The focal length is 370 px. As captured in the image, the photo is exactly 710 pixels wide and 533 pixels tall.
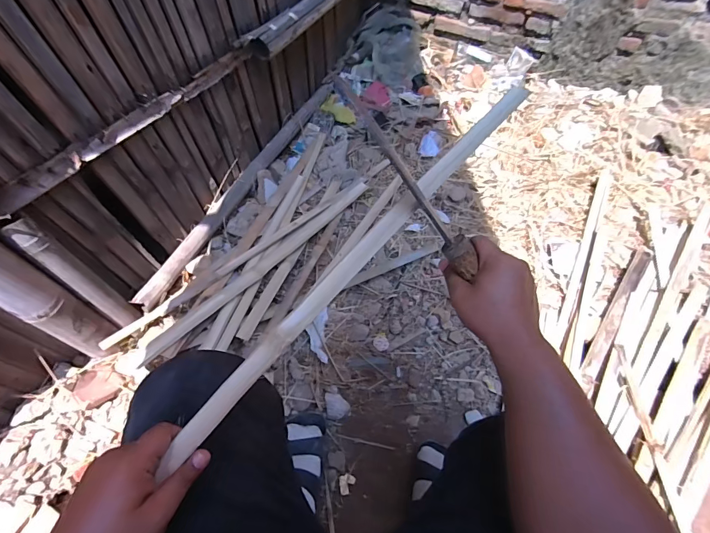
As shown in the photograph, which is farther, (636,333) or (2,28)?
(636,333)

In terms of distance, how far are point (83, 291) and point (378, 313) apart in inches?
23.78

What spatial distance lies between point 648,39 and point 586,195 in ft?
2.156

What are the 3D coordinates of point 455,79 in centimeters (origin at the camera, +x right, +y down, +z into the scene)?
(36.9, -68.8, 136.4)

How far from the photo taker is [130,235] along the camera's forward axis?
0.777 m

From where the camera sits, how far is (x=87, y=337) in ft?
2.382

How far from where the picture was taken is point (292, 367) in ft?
2.673

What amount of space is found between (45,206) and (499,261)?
0.717m

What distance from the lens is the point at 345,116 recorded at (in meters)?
1.246

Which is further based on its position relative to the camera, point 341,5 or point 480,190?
point 341,5

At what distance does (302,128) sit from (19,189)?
2.566 feet

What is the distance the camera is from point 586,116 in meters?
1.249

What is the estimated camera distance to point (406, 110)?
1.245 meters

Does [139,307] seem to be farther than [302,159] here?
No

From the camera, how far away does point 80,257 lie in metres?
0.716

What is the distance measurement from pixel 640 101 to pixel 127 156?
5.262ft

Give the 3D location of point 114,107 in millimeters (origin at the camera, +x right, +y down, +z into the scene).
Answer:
(-441, -290, 679)

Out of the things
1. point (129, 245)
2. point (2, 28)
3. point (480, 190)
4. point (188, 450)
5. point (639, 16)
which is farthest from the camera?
point (639, 16)

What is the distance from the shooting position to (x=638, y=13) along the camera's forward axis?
1.183m

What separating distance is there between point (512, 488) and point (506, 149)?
3.531 ft

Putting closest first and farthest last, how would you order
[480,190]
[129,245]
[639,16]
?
[129,245] → [480,190] → [639,16]

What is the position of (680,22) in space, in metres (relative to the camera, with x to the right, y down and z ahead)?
(1.035, -0.776, 1.181)

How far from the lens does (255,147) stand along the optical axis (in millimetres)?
1082
